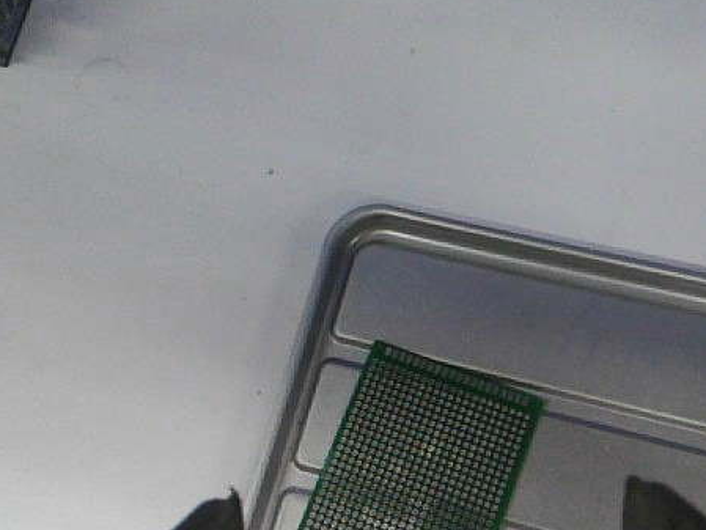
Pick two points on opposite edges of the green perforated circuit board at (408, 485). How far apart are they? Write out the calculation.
Physical span ≈ 5.9 cm
Opposite edges: (329, 454), (500, 522)
Span in the image = √((500 - 329)² + (522 - 454)²) = 184 px
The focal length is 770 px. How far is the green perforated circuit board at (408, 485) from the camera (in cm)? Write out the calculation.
Depth = focal length × physical span / span in the image = 770 × 5.9 / 184 = 24.7 cm
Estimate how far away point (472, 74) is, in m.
0.28
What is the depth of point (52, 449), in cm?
26.4
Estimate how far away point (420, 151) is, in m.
0.28
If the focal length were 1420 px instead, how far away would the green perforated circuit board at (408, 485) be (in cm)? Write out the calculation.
Depth = focal length × physical span / span in the image = 1420 × 5.9 / 184 = 45.5 cm
